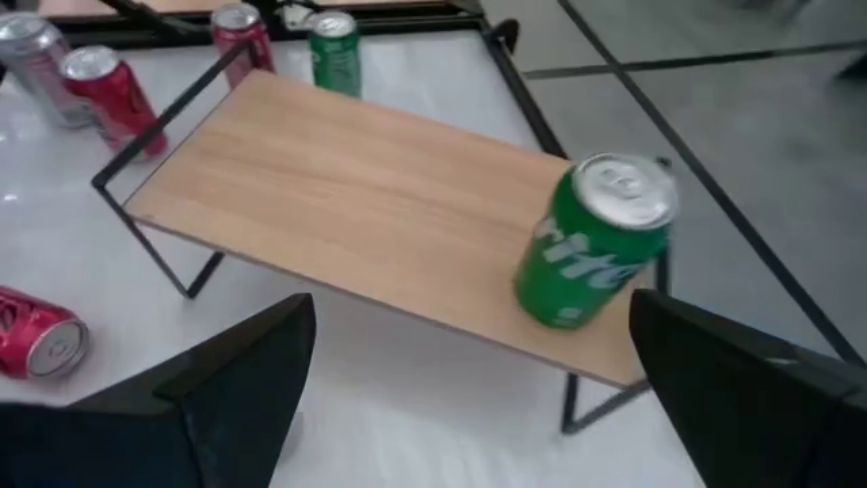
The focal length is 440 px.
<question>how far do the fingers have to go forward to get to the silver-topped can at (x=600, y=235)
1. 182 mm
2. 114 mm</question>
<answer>2.</answer>
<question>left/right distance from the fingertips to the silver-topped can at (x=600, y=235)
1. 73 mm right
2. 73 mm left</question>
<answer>1.</answer>
